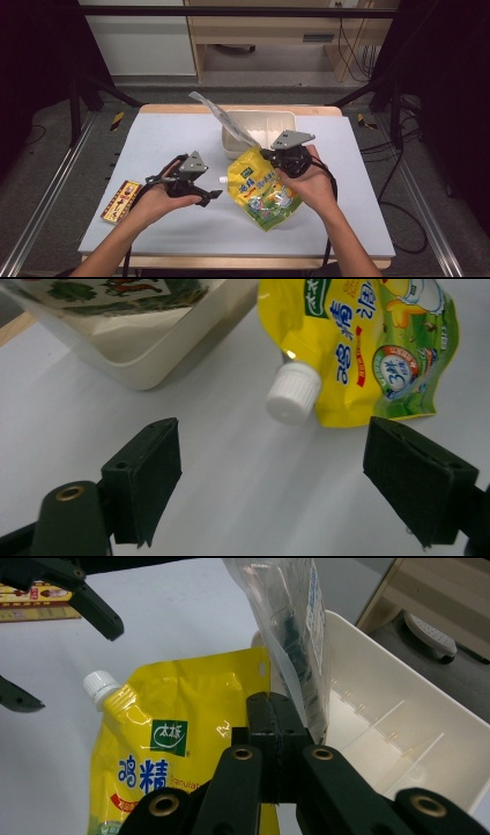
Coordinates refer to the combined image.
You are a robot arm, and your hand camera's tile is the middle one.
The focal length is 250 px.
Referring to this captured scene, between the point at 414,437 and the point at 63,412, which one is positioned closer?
the point at 414,437

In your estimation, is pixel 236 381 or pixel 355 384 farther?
pixel 236 381

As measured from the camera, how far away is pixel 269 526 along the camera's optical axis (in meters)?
0.184

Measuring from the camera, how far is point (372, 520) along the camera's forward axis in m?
0.181

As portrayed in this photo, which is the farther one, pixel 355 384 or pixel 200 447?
pixel 200 447

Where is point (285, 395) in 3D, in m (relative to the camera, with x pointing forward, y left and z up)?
(0.101, -0.016, 0.009)

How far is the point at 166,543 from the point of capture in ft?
0.602

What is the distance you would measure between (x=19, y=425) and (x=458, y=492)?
32.5cm

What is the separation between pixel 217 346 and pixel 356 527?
21.3 centimetres

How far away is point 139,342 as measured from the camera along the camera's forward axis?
27.9cm

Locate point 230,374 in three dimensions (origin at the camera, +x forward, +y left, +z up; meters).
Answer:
(0.254, 0.015, 0.044)

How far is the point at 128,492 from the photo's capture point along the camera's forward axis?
0.213 feet

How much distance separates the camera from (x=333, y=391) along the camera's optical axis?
14.5cm

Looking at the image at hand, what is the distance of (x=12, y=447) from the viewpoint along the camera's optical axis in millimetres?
229

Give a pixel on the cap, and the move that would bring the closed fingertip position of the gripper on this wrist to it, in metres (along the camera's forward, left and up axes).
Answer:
(293, 392), offset (-0.012, -0.010, 0.017)

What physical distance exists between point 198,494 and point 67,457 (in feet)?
0.414

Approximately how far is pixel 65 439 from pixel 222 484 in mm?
155

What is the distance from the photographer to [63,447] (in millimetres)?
226
